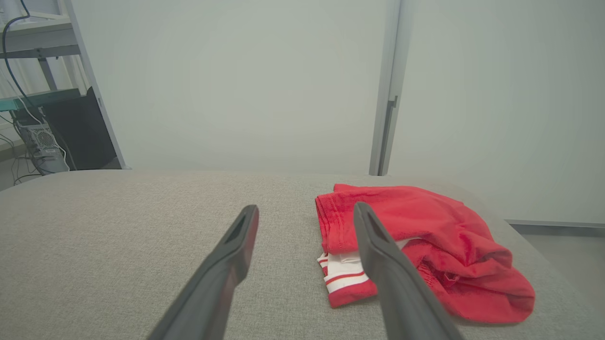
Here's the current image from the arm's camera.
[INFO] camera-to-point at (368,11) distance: 686 mm
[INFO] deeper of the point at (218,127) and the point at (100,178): the point at (218,127)
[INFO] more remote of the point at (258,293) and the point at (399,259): the point at (258,293)
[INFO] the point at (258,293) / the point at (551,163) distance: 1079 mm
